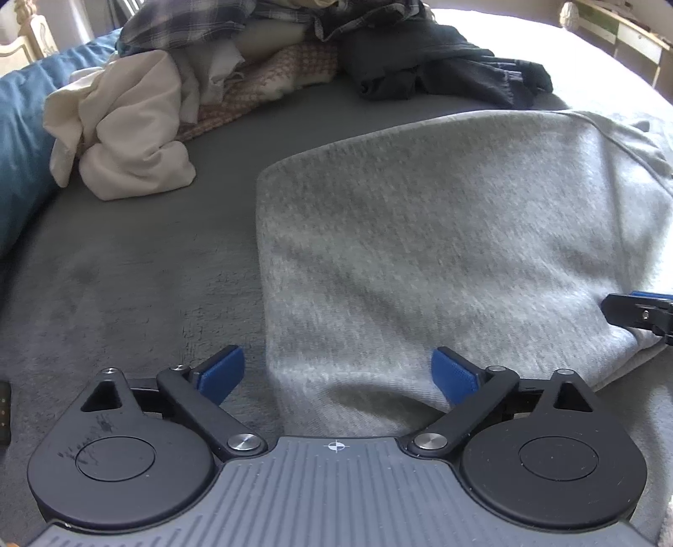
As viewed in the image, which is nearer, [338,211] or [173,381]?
[173,381]

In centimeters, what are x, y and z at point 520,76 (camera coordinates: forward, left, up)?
(26.9, -21.5, 23.7)

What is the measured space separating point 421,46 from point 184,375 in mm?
380

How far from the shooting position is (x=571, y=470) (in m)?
0.038

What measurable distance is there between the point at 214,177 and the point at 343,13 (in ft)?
0.835

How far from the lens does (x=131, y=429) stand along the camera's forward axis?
5.2 centimetres

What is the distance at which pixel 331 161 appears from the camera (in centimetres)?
21.5

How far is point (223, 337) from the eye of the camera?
195mm

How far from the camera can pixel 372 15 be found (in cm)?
27.6

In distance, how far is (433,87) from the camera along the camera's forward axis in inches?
11.89

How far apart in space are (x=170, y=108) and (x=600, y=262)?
0.431m

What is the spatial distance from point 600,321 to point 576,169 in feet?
0.443

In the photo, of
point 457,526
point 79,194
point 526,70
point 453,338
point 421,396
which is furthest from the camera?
point 79,194

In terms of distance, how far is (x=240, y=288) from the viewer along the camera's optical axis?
21.2 centimetres

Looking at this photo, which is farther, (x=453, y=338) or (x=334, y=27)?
(x=334, y=27)

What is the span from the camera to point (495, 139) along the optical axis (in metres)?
0.208

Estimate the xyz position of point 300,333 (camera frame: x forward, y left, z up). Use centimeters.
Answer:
(17.2, 2.0, -3.1)

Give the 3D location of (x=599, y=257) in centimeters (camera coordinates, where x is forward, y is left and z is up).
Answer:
(16.3, -18.2, 1.4)

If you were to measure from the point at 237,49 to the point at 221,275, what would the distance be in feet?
0.937

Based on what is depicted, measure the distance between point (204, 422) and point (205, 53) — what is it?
387 mm

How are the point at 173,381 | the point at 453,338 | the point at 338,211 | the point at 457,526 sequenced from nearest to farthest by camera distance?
the point at 457,526, the point at 173,381, the point at 453,338, the point at 338,211

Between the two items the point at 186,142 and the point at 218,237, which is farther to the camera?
the point at 186,142

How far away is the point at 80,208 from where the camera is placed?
0.303 meters
